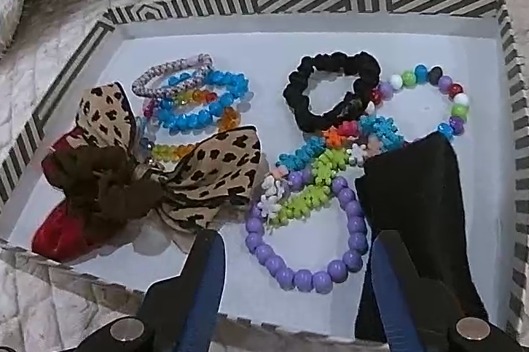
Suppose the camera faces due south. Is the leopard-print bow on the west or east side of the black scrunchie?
east

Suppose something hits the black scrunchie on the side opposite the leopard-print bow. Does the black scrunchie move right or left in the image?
left

